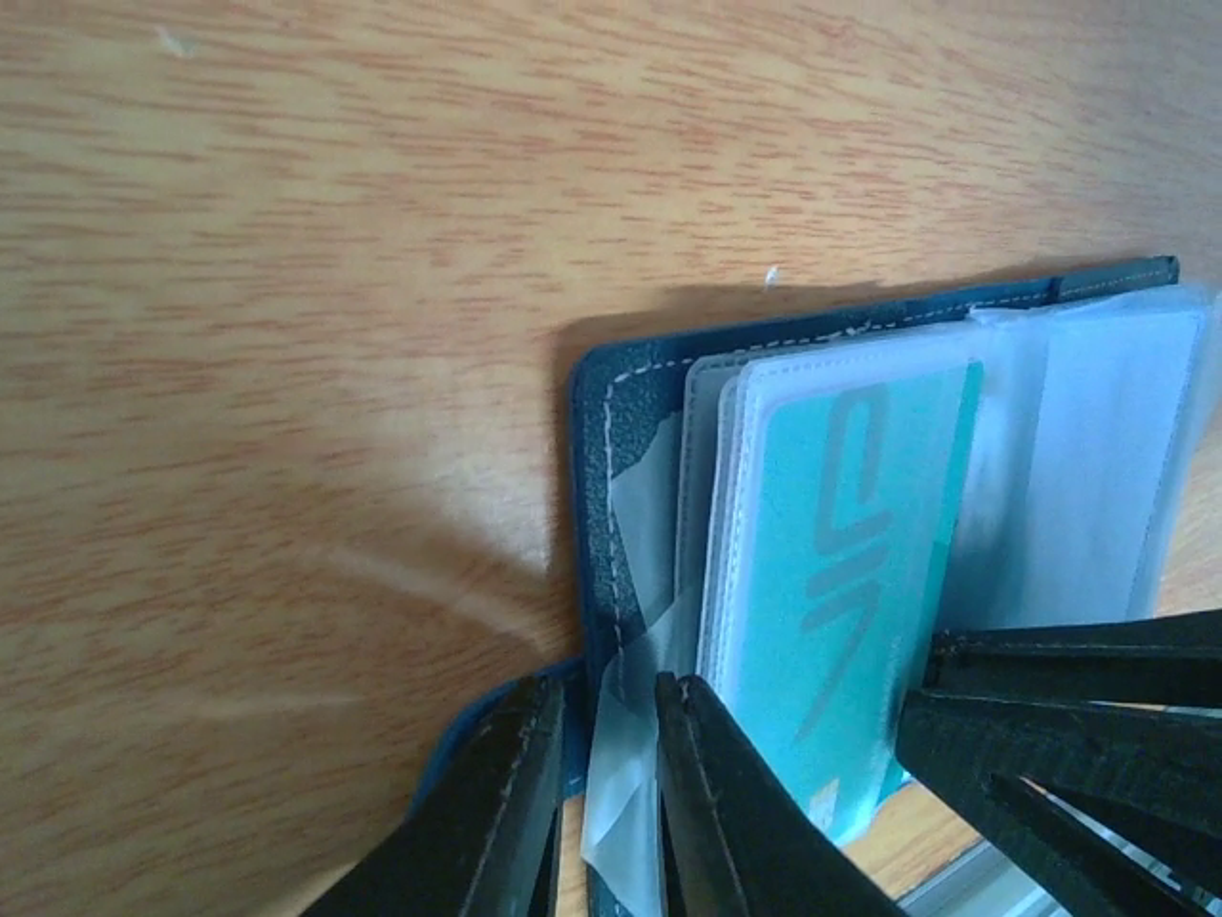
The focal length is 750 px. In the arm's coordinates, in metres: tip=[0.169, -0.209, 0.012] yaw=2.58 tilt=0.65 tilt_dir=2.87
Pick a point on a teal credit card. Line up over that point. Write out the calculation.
Teal credit card: pixel (850, 472)
Spot straight below the gripper: (599, 708)
Error right in the image ≈ 0.035 m
Error up in the image ≈ 0.028 m
Image right, in the arm's axes = (cos(yaw), sin(yaw)) = (cos(2.58), sin(2.58)) = (-0.846, 0.533)
Image up, in the arm's axes = (-sin(yaw), cos(yaw)) = (-0.533, -0.846)
Move = error right × image right + error up × image up = 0.035 × (-0.846, 0.533) + 0.028 × (-0.533, -0.846) = (-0.045, -0.005) m
Goal = tip + move = (0.169, -0.209) + (-0.045, -0.005) = (0.124, -0.214) m
Distance to move = √((-0.045)² + (-0.005)²) = 0.045 m
Lined up already (within 0.02 m)? 0.045 ≥ 0.02, so no
